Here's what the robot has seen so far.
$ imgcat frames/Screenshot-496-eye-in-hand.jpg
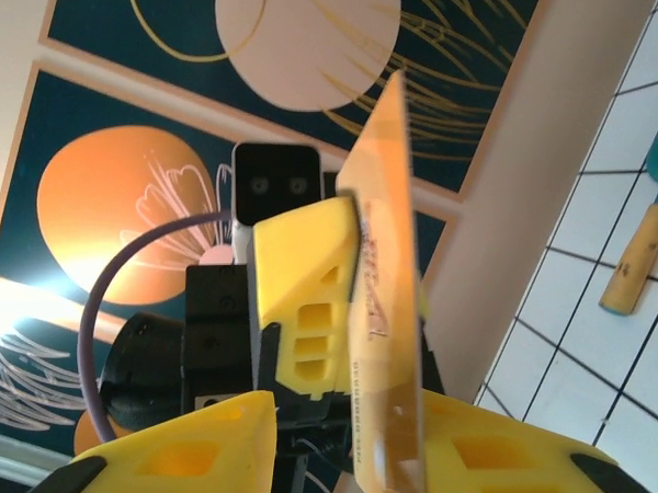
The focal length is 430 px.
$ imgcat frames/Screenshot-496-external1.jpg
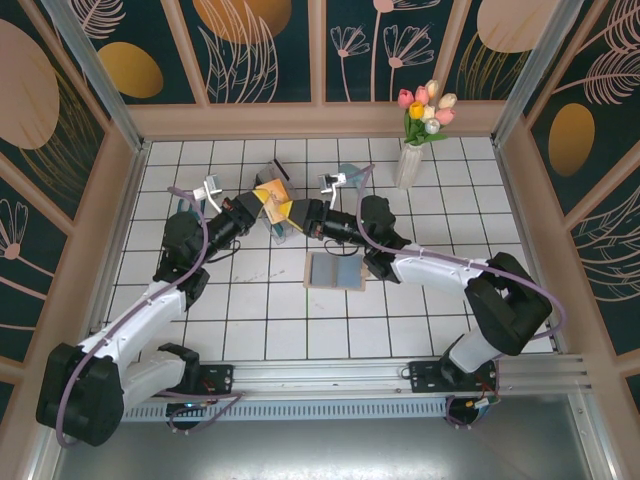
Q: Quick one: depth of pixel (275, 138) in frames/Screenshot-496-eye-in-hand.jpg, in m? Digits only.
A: 0.608
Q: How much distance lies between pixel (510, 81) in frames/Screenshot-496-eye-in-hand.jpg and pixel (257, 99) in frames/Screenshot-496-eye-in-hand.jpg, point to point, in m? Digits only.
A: 0.351
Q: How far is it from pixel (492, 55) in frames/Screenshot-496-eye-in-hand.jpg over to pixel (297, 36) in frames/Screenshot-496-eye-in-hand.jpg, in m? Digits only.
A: 0.269
